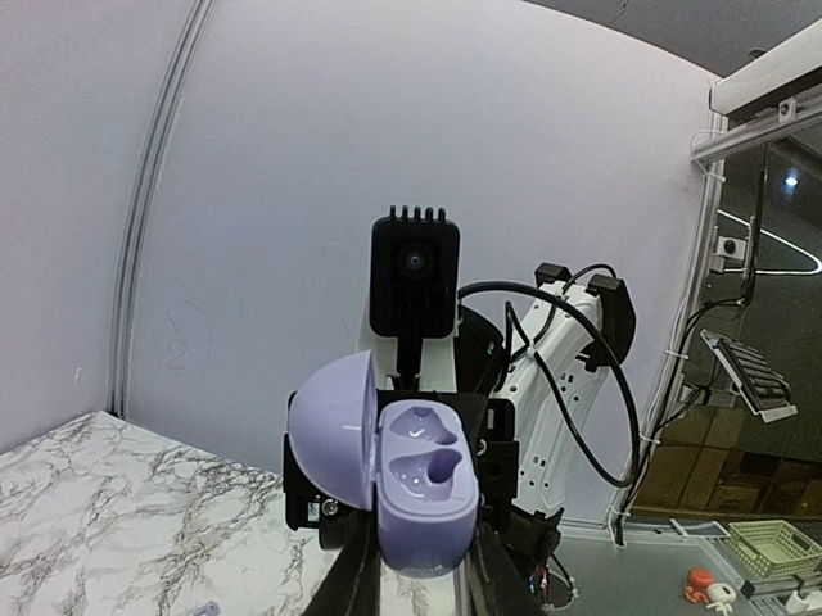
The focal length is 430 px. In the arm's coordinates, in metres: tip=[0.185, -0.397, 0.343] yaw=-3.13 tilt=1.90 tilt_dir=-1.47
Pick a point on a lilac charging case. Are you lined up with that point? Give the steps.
Lilac charging case: at (415, 456)
Going straight down, the gripper lands at: (423, 542)
Gap right in the picture ~ -0.007 m
Gap up in the picture ~ -0.001 m
Picture right, in the arm's axes = (cos(yaw), sin(yaw)) = (cos(-3.13), sin(-3.13)) = (-1.000, -0.012)
Picture up, in the arm's axes = (-sin(yaw), cos(yaw)) = (0.012, -1.000)
Move = gap right * picture right + gap up * picture up = -0.007 * (-1.000, -0.012) + (-0.001) * (0.012, -1.000) = (0.007, 0.001) m
Target = tip + move = (0.185, -0.397) + (0.007, 0.001) = (0.192, -0.396) m
Length of the move = sqrt(0.007**2 + 0.001**2) = 0.007 m
Lined up (within 0.02 m)? 0.007 < 0.02, so yes
